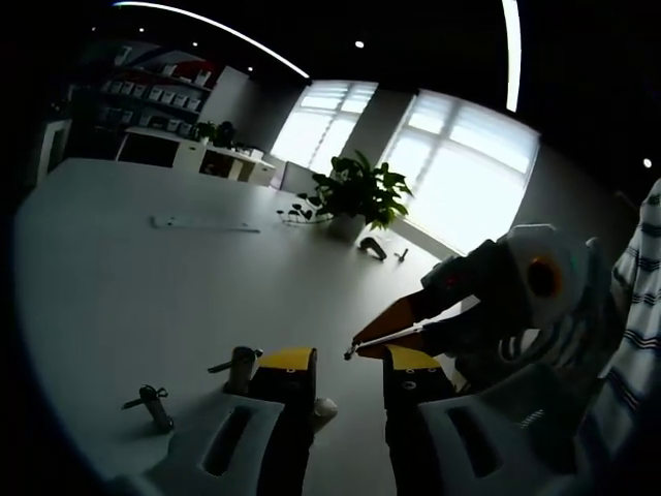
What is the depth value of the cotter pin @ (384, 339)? It's 0.14 metres away.
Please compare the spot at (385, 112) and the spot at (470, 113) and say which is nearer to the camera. The closer one is the spot at (470, 113).
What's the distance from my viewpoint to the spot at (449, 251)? 2.23 metres or so.
